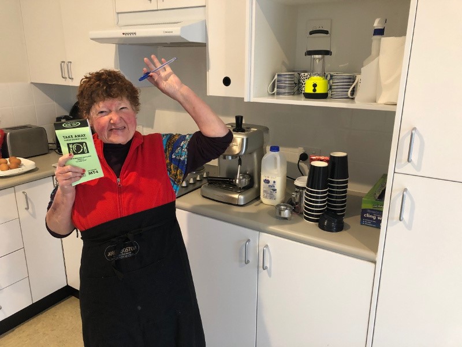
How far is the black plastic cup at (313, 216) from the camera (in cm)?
159.4
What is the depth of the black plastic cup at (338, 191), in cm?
155.6
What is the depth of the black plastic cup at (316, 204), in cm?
157.6
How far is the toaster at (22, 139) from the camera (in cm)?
245.5
